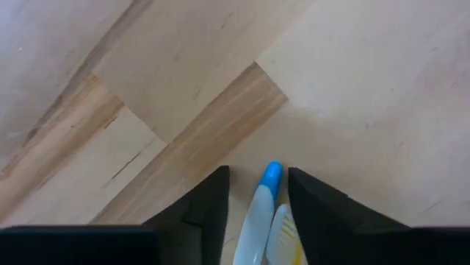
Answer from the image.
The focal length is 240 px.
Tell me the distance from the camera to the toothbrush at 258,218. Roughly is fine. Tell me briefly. About 9 cm from the camera.
